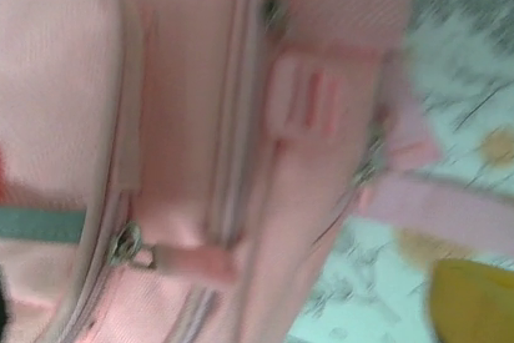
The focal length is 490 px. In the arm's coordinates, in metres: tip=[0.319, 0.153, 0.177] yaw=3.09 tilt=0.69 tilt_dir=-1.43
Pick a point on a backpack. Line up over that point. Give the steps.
Backpack: pixel (226, 114)
Where the gripper would land: (251, 252)
Offset right in the picture ≈ -0.006 m
Offset up in the picture ≈ 0.050 m
Picture right, in the arm's axes = (cos(yaw), sin(yaw)) = (cos(3.09), sin(3.09)) = (-0.999, 0.052)
Picture up, in the arm's axes = (-sin(yaw), cos(yaw)) = (-0.052, -0.999)
Move = offset right * picture right + offset up * picture up = -0.006 * (-0.999, 0.052) + 0.050 * (-0.052, -0.999) = (0.003, -0.050) m
New position = tip + move = (0.319, 0.153) + (0.003, -0.050) = (0.322, 0.103) m
Distance to move = sqrt(0.003^2 + (-0.050)^2) = 0.050 m
Lined up already (within 0.02 m)? 0.050 >= 0.02, so no
